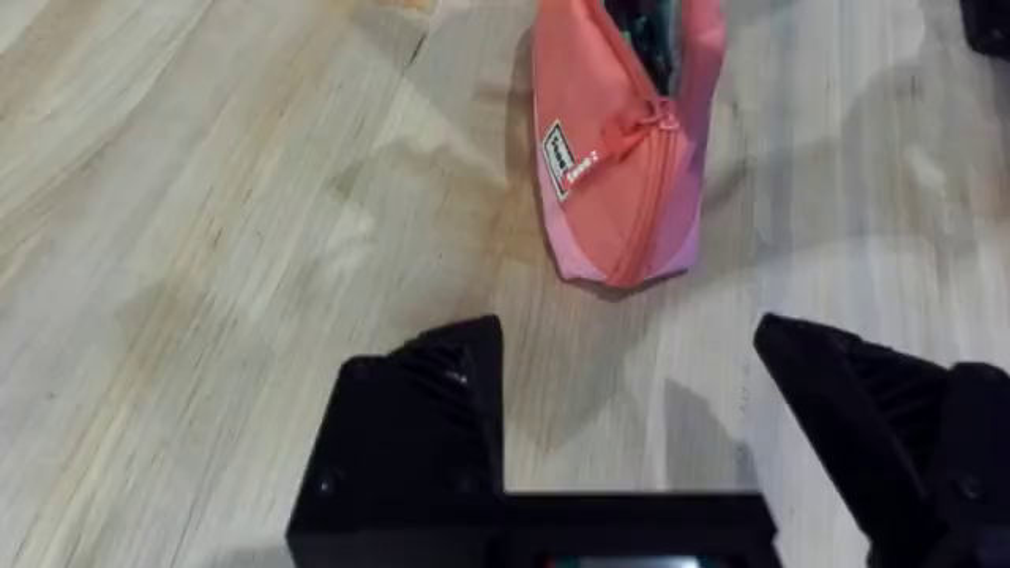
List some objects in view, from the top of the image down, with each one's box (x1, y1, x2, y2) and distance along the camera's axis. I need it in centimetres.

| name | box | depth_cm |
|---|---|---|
| pink pencil case | [533, 0, 724, 289] | 26.2 |
| black plastic object | [754, 316, 1010, 568] | 11.3 |
| black plastic object | [287, 317, 780, 568] | 7.7 |

